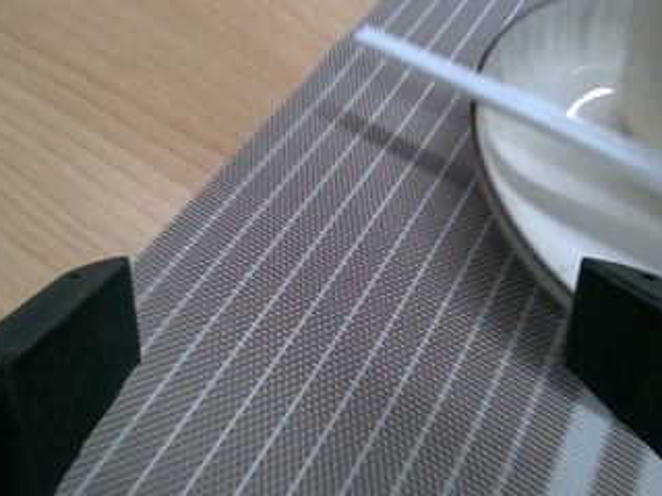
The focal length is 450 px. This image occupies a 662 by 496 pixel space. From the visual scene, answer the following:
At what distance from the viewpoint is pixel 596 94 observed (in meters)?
0.205

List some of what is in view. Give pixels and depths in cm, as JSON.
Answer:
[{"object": "placemat", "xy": [338, 311], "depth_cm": 15.6}]

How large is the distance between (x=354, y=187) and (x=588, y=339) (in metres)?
0.109

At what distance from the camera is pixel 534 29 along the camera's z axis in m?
0.191

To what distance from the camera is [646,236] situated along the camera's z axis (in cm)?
17.2

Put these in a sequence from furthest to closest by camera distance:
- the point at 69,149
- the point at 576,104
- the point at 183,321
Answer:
1. the point at 576,104
2. the point at 69,149
3. the point at 183,321

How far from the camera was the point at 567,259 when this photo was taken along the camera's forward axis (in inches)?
6.41

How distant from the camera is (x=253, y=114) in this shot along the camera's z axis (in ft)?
0.643

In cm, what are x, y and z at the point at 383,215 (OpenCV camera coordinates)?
(2.0, -1.2, 17.6)

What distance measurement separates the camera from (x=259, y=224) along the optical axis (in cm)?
17.0

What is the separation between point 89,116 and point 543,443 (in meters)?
0.213

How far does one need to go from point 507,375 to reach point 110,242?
0.482 feet

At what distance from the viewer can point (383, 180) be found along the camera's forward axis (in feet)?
0.603

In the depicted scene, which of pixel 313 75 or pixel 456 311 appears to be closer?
pixel 456 311

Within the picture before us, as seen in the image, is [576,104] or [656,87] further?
[576,104]

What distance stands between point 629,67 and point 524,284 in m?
0.085

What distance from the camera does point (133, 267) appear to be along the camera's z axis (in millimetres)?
158

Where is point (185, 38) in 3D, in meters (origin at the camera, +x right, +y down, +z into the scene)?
(-0.072, -0.103, 0.216)
